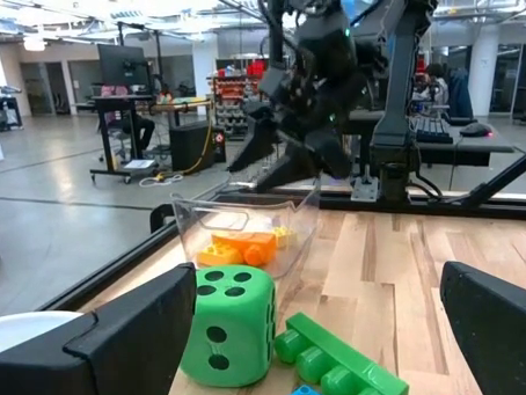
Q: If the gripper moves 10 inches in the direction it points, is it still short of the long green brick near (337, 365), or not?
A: no
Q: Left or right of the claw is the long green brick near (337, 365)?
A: right
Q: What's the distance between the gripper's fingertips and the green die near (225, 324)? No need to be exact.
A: 8 inches
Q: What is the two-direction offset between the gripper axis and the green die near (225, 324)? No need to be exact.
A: left 2 inches, down 5 inches
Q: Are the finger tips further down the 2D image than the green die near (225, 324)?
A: no
